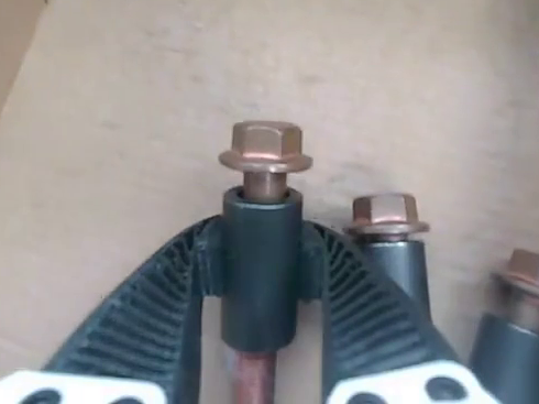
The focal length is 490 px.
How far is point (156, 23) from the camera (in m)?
0.175
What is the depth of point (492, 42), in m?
0.155
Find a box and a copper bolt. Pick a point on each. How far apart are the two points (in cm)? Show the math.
Box: pixel (449, 29), depth ≈ 15.8 cm
Copper bolt: pixel (265, 150), depth ≈ 10.8 cm
Difference across the image ≈ 6.5 cm
Depth difference = 15.8 - 10.8 = 5.0 cm
Straight-line distance = √(difference across the image² + depth difference²) = √(6.5² + 5.0²) = 8.2 cm
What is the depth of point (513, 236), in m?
0.141
